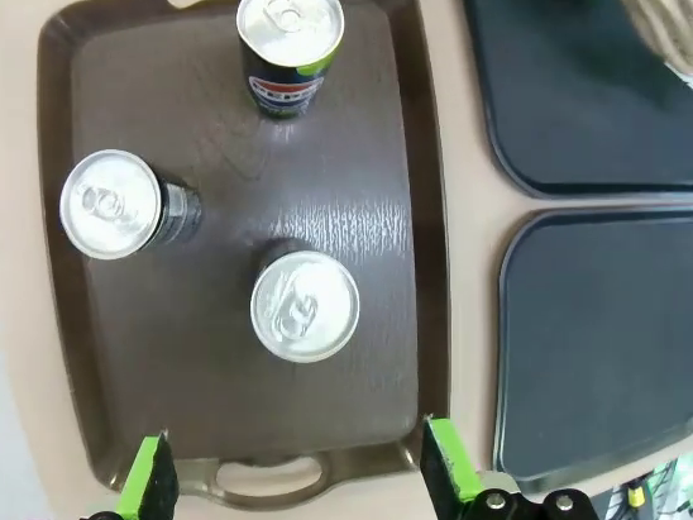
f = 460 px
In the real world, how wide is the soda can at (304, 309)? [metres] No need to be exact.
I'd put it at 0.05m.

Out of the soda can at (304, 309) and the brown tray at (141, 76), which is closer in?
Should be the soda can.

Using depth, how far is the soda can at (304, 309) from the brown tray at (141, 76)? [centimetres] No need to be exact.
They're about 22cm apart.

